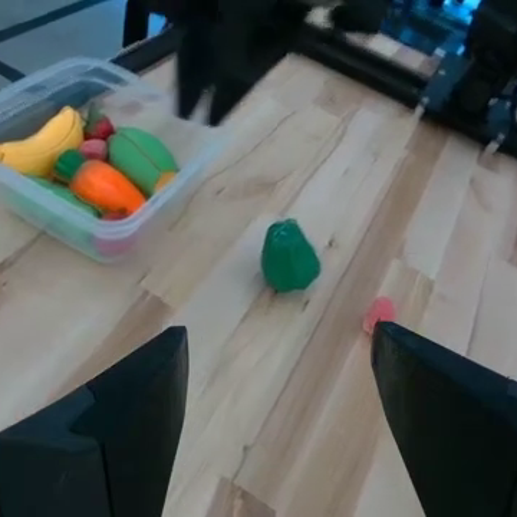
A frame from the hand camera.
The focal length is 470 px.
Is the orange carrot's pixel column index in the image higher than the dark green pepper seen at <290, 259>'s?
No.
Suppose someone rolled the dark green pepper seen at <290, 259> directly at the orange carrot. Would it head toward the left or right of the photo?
Left.
